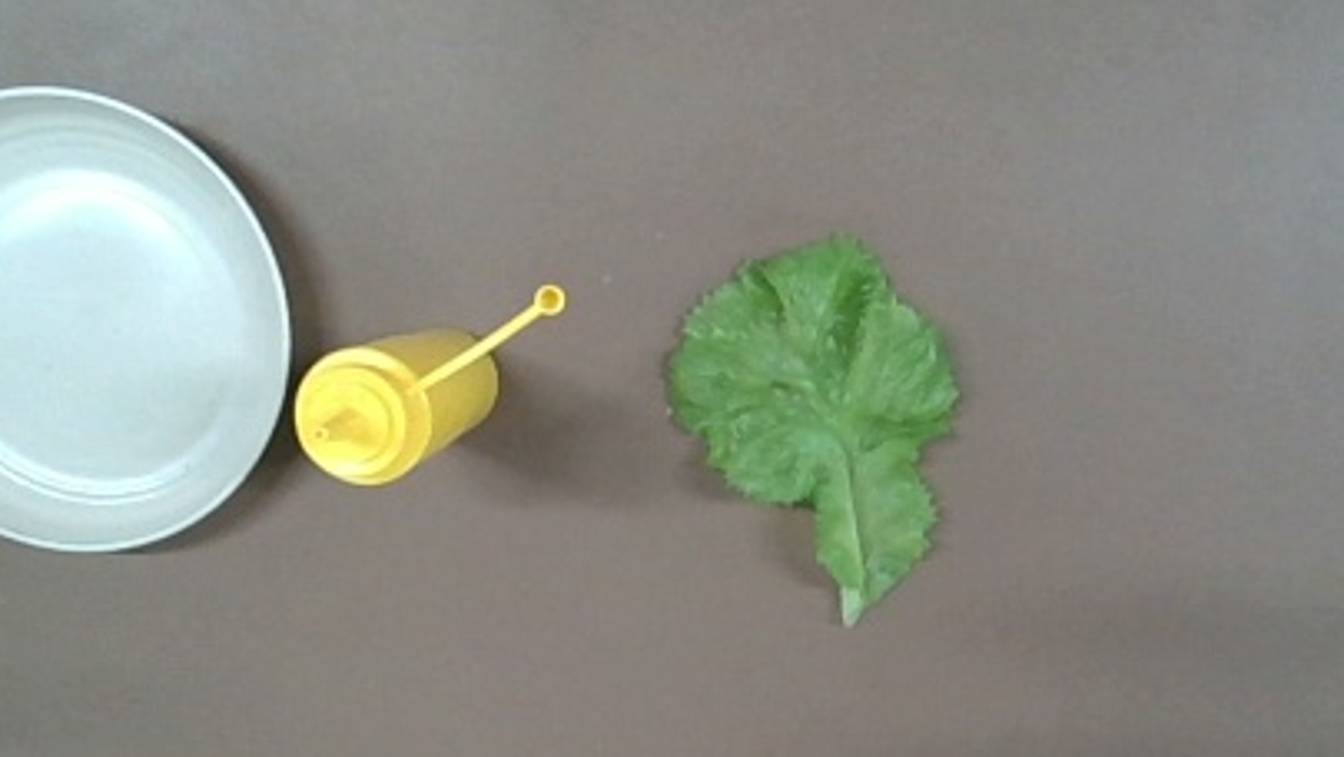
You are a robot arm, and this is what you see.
If the frame were rotated by one half-turn, where would the yellow squeeze bottle at pixel (403, 400) sit relative to the lettuce leaf, right or left?
Right
Counting the lettuce leaf and the yellow squeeze bottle at pixel (403, 400), how many lie further left in the image than the yellow squeeze bottle at pixel (403, 400): one or none?
None
